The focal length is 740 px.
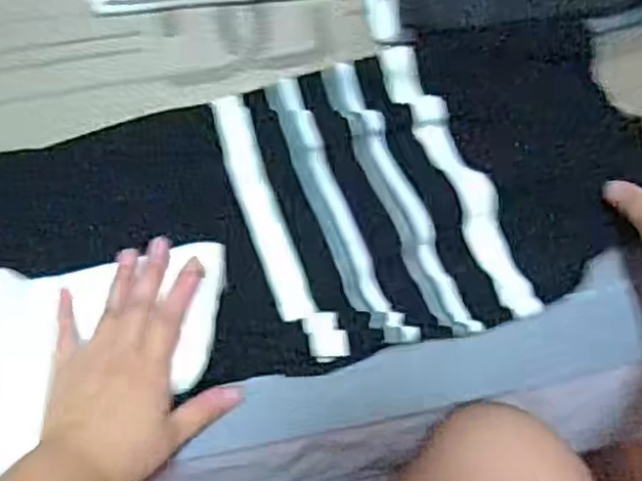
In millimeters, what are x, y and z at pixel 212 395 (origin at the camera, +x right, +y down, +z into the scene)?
(-75, 107, 498)

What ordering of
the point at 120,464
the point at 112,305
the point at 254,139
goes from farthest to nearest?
the point at 254,139 → the point at 112,305 → the point at 120,464

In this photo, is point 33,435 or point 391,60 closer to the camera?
point 33,435

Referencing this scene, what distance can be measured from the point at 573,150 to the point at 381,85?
0.513 feet

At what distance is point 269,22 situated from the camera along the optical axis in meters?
0.640

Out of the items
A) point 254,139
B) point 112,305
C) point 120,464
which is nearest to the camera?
point 120,464

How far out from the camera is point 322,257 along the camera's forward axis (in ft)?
1.780

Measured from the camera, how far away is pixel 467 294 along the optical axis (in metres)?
0.526

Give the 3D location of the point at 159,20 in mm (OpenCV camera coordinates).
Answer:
(-141, -189, 637)

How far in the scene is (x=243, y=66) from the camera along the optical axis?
2.036 ft

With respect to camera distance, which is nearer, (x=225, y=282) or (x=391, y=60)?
(x=225, y=282)

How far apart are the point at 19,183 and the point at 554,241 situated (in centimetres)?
40.8

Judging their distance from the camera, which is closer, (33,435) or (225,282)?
(33,435)

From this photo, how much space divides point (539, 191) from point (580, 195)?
1.15 inches

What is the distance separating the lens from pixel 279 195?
1.854ft

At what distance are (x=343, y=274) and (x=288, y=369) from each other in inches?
3.09

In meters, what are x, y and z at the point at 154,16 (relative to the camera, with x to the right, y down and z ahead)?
(-0.146, -0.193, 0.638)

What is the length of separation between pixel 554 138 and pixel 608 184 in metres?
0.066

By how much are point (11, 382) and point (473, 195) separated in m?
0.350

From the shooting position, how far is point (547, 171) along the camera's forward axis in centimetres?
57.6

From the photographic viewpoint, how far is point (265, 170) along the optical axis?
57.2 cm

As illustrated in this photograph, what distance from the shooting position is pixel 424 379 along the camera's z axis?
1.800 feet

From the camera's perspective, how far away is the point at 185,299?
0.502 meters
